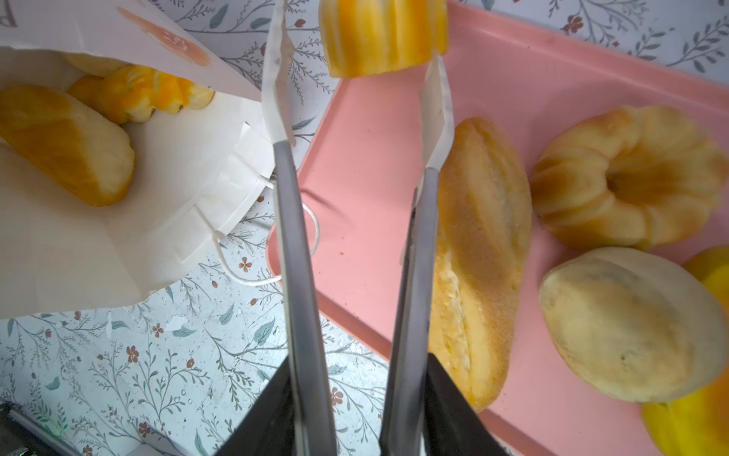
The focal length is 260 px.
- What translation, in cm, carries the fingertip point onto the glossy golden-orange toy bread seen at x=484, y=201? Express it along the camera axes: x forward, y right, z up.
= [6.8, 7.9, 6.2]
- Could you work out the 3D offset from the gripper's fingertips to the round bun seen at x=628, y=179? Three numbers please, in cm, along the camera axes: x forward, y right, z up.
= [6.3, 16.7, 7.5]
